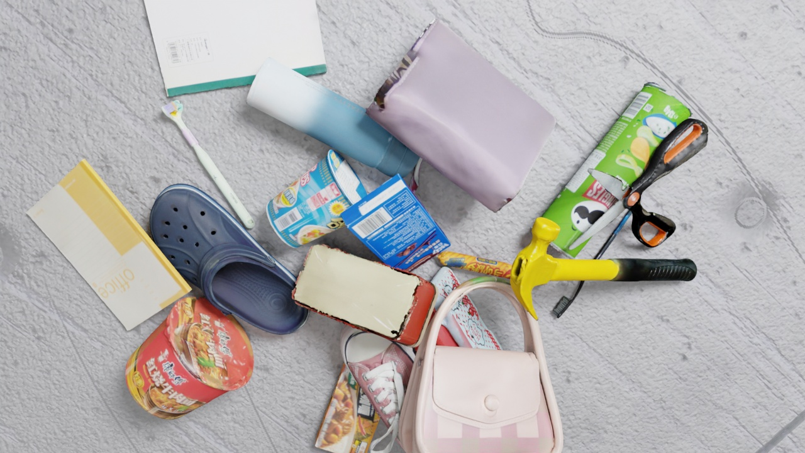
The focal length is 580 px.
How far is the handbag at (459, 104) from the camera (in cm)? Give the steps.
Endpoints: (399, 63), (531, 168)
True size ≈ 20.1 cm
Size in the image = sqrt((531 - 399)^2 + (168 - 63)^2) = 169 px
Distance = focal length * true size / size in the image = 580 * 20.1 / 169 = 69.0 cm
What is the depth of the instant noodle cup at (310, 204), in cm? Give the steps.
Endpoints: (279, 237), (355, 173)
True size ≈ 12.7 cm
Size in the image = sqrt((355 - 279)^2 + (237 - 173)^2) = 99 px
Distance = focal length * true size / size in the image = 580 * 12.7 / 99 = 74.4 cm
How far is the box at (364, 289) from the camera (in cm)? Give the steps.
Endpoints: (300, 271), (428, 316)
True size ≈ 16.9 cm
Size in the image = sqrt((428 - 300)^2 + (316 - 271)^2) = 136 px
Distance = focal length * true size / size in the image = 580 * 16.9 / 136 = 72.1 cm
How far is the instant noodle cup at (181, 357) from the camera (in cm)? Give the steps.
Endpoints: (232, 316), (149, 413)
True size ≈ 16.8 cm
Size in the image = sqrt((232 - 149)^2 + (413 - 316)^2) = 128 px
Distance = focal length * true size / size in the image = 580 * 16.8 / 128 = 76.1 cm
